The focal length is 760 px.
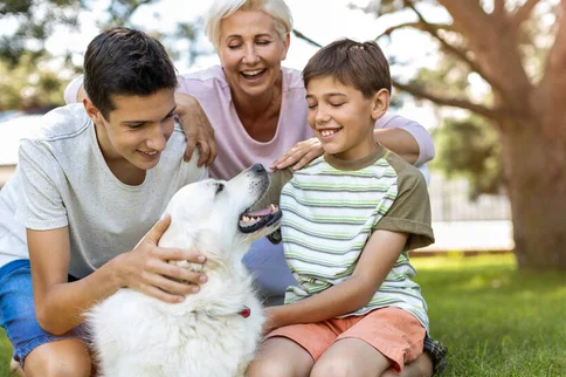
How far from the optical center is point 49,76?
8388 millimetres

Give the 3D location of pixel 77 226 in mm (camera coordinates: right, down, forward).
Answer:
(-836, 155, 3111)

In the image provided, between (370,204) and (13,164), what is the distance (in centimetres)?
1422

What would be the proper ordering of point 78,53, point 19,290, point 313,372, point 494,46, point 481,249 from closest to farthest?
1. point 313,372
2. point 19,290
3. point 78,53
4. point 494,46
5. point 481,249

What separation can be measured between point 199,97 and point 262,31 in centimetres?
47

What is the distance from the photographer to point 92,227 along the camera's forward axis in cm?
314

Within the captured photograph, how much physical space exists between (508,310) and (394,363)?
3333 mm

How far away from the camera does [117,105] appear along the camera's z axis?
2676 millimetres

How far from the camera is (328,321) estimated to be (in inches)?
118

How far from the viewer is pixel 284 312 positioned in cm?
285

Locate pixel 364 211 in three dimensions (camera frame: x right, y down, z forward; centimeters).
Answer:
(31, 9, 293)

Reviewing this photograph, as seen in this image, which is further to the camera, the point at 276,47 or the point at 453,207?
the point at 453,207

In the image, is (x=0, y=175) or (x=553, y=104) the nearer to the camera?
(x=553, y=104)

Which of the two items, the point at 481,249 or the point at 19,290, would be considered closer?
the point at 19,290

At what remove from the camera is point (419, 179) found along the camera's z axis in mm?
2921

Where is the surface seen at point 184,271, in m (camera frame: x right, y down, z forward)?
(-0.32, 0.27, 2.46)

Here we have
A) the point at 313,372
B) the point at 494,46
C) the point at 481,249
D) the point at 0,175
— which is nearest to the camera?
the point at 313,372

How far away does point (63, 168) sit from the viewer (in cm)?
294

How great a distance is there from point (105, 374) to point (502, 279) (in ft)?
22.8

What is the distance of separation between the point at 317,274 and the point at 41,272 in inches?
40.6

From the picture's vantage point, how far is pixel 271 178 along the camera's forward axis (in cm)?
317

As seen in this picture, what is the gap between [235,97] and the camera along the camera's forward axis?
3634 mm

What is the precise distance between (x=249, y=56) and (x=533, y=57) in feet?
41.9
